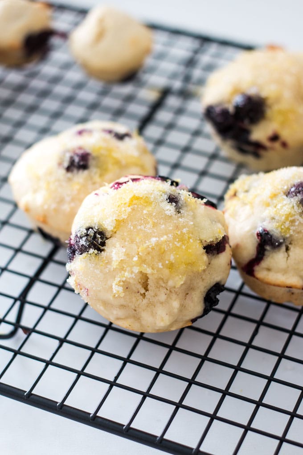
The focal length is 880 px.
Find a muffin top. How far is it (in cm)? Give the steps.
Pixel: (149, 229)
Edge pixels: (73, 222), (225, 237)
Span in the image = sqrt((225 - 73)**2 + (237 - 222)**2) = 153 px
Real span ~ 5.3 cm
Depth = focal length * real span / span in the image = 880 * 5.3 / 153 = 30.5 cm
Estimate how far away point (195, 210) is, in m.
0.313
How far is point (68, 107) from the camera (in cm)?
45.3
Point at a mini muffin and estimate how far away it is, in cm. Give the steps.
Pixel: (149, 253)
Edge pixels: (72, 227), (225, 280)
Span in the image = sqrt((225 - 72)**2 + (280 - 227)**2) = 162 px
Real span ~ 5.6 cm
Depth = focal length * real span / span in the image = 880 * 5.6 / 162 = 30.4 cm
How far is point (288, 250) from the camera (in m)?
0.313
